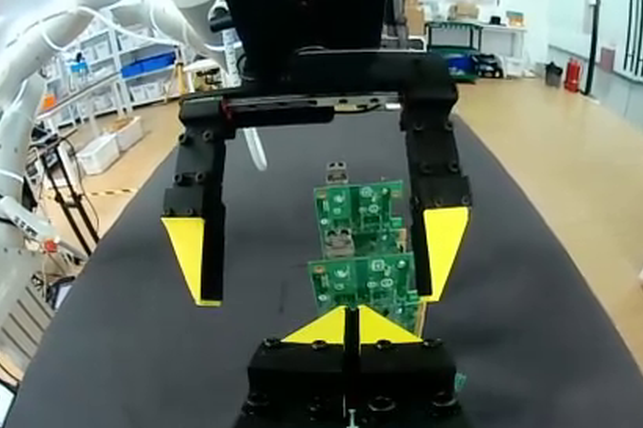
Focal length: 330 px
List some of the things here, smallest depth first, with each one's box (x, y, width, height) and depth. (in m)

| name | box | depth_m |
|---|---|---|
| green circuit board | [307, 165, 113, 167] | 0.181 |
| white storage bin | [77, 133, 42, 43] | 2.353 |
| white storage bin | [113, 116, 31, 35] | 2.764 |
| cardboard box | [405, 6, 20, 30] | 3.352 |
| red fire extinguisher | [565, 58, 17, 34] | 3.532 |
| cardboard box | [449, 2, 31, 18] | 3.895 |

